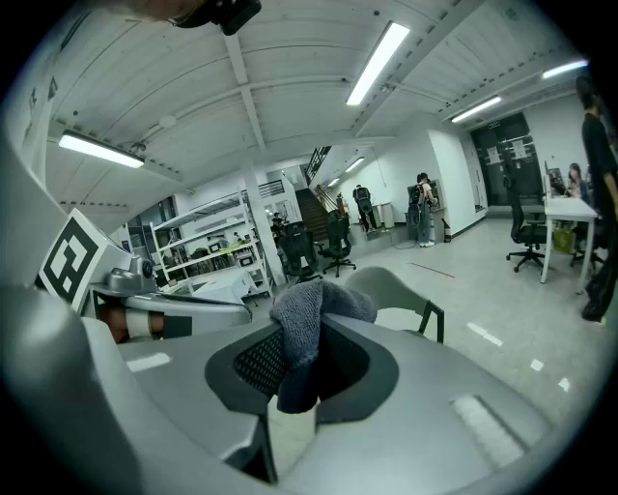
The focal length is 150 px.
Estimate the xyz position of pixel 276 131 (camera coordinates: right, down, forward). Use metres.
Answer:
(-0.544, -2.059, 2.246)

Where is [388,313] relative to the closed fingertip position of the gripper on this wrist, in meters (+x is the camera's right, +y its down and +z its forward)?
(0.861, 0.670, 1.219)

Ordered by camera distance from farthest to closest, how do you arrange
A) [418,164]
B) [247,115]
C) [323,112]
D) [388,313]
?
[418,164]
[323,112]
[247,115]
[388,313]

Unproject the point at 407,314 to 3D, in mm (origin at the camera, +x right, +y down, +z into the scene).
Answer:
(1001, 702, 1210)

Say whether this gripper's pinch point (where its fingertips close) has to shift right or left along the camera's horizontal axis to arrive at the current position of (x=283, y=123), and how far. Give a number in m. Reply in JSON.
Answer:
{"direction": "left", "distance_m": 0.392}

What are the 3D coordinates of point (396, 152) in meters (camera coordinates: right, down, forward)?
(2.293, -2.353, 3.035)

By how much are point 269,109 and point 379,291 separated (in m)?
2.62

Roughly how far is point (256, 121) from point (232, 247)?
2003 millimetres

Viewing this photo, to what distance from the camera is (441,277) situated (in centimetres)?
147.1

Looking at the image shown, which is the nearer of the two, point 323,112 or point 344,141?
point 323,112

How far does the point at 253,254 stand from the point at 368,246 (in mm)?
2447

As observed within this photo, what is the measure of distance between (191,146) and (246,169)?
1.12 m

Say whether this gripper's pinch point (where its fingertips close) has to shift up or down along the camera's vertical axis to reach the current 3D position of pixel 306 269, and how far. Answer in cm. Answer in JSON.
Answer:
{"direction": "down", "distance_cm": 31.4}

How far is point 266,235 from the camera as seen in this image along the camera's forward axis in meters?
2.81

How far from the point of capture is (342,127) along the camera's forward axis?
255.2 cm

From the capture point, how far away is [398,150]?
9.685 ft

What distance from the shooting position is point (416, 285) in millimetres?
1562

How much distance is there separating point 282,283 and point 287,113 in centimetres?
307.2

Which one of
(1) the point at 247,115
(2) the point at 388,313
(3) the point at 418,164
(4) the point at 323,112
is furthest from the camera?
(3) the point at 418,164

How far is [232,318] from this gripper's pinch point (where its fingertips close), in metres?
0.06

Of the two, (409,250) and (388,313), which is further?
(409,250)

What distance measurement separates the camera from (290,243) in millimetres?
2005

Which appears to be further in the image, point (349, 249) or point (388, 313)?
point (349, 249)

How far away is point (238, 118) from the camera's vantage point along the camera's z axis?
167.2cm

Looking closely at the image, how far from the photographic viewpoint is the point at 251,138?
226.6 cm

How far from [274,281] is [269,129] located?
2.90 metres

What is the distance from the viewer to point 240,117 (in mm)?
1666
